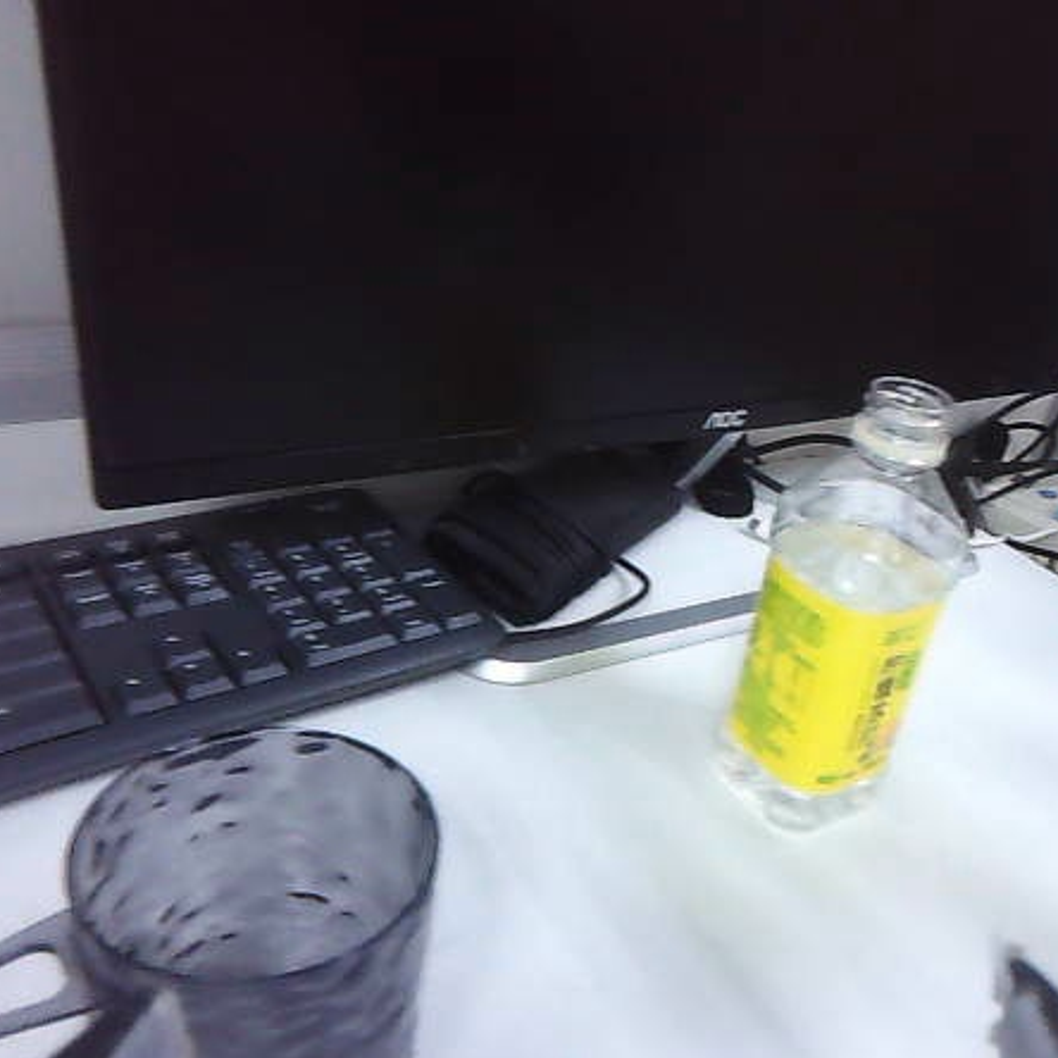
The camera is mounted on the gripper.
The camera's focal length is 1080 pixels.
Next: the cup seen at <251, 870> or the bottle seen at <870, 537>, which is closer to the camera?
the cup
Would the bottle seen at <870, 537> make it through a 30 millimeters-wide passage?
nope
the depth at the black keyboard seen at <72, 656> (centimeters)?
approx. 38.4 centimeters
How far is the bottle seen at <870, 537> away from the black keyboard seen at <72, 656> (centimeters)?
approx. 28.1 centimeters
